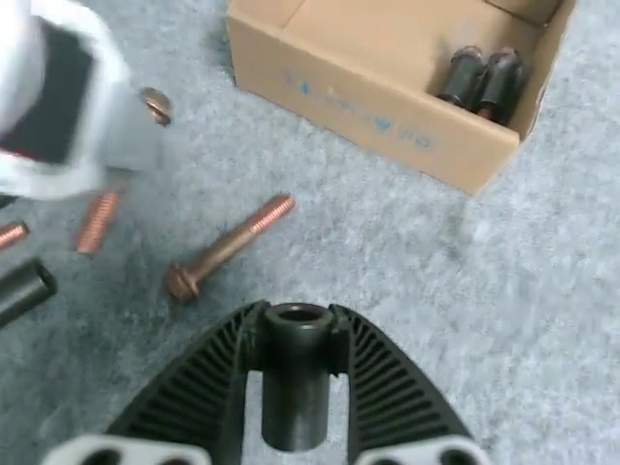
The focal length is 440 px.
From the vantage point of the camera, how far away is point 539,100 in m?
0.21

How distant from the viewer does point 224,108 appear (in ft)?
0.83

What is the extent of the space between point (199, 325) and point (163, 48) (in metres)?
0.17

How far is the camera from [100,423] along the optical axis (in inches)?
7.13

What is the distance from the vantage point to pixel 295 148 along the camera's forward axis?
24.5 cm

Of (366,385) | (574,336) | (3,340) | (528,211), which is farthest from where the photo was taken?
(528,211)

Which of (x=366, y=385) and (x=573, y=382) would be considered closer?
(x=366, y=385)

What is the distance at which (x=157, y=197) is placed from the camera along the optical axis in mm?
225

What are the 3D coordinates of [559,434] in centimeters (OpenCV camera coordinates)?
(10.5, 8.9, 19.3)

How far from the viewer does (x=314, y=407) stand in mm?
121

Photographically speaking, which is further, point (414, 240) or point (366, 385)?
point (414, 240)

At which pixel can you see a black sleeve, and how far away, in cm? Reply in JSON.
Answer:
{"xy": [293, 388], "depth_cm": 11.7}

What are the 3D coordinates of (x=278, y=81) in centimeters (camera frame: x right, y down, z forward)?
(-2.3, -8.2, 23.8)

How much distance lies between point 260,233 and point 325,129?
0.08 metres

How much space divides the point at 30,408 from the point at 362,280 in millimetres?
154

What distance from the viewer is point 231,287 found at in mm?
209

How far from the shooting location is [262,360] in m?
0.12

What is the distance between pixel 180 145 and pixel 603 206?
23.6cm
